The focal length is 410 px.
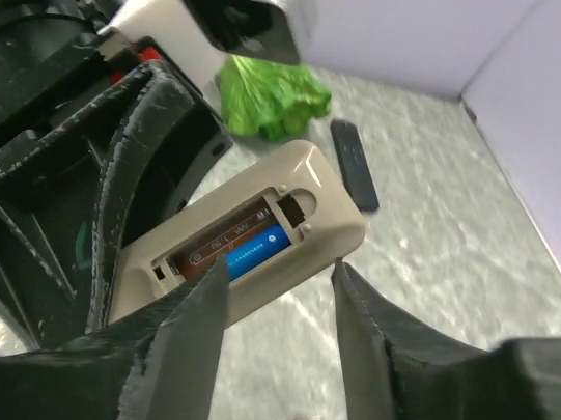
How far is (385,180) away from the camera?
552 millimetres

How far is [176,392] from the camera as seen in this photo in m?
0.09

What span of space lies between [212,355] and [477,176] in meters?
0.63

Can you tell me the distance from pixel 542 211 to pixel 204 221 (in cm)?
66.8

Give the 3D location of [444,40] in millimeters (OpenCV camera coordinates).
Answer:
(286, -295, 706)

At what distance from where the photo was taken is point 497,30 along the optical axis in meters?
0.71

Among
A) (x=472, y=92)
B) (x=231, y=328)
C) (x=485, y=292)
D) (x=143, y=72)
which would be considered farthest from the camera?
(x=472, y=92)

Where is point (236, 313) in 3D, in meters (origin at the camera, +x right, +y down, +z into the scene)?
(-0.016, 0.039, 0.154)

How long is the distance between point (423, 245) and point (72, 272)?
0.44 meters

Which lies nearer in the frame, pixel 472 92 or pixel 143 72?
pixel 143 72

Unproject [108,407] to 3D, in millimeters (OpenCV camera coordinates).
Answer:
(-25, 28, 59)

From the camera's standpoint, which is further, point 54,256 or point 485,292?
point 485,292

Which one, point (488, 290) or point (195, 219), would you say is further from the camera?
point (488, 290)

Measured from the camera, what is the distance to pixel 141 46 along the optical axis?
0.15 meters

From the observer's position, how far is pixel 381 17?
647 mm

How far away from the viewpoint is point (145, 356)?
7.3 cm

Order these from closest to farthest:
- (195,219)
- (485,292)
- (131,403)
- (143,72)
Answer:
(131,403) → (143,72) → (195,219) → (485,292)

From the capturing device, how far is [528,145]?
67.8 centimetres

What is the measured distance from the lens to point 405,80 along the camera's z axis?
0.77 meters

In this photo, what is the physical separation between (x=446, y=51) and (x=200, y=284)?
2.472 ft

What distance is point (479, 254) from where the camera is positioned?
53.6 centimetres

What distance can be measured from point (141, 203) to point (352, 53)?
607 millimetres

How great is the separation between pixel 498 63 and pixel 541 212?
292mm
